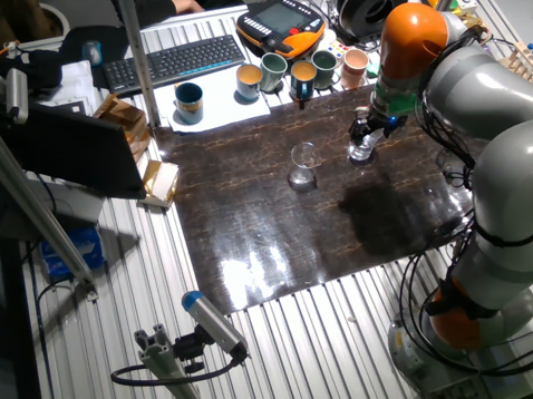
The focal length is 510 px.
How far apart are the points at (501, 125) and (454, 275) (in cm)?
29.4
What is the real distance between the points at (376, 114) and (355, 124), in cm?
6.5
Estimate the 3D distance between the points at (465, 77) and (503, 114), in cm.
8.7
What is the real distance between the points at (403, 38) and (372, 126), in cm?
32.4
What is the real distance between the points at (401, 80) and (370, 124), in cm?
20.4
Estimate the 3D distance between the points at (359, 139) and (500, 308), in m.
0.56
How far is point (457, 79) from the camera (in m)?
0.85
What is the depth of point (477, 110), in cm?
82.8
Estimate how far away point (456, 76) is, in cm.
85.5
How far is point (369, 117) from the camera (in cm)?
123.5
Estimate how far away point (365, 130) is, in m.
1.27
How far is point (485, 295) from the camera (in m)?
0.90
